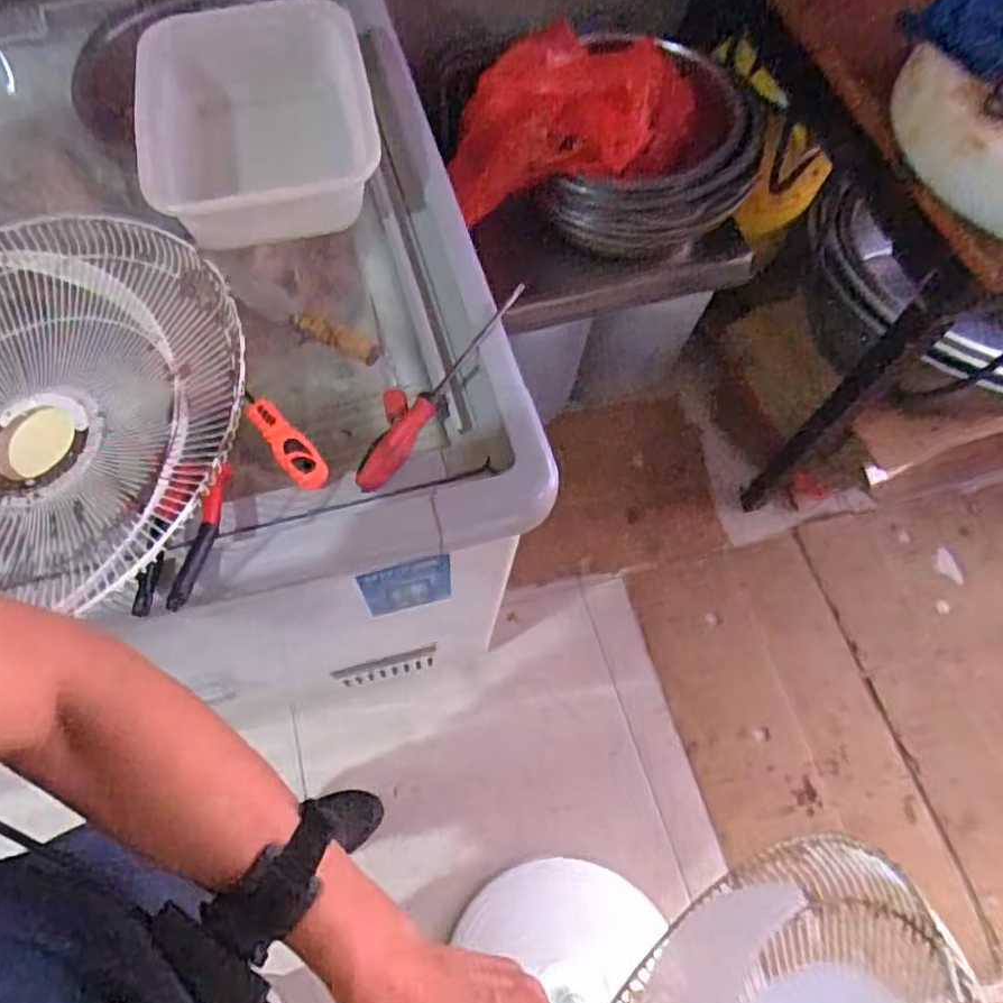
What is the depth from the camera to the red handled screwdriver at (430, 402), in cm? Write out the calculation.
Opposite edges: (516, 286), (372, 493)
Real size across the view ≈ 24.4 cm
Apparent size = √((516 − 372)² + (493 − 286)²) = 252 px
Focal length ≈ 710 px
Distance from the camera = focal length × real size / apparent size = 710 × 24.4 / 252 = 68.7 cm
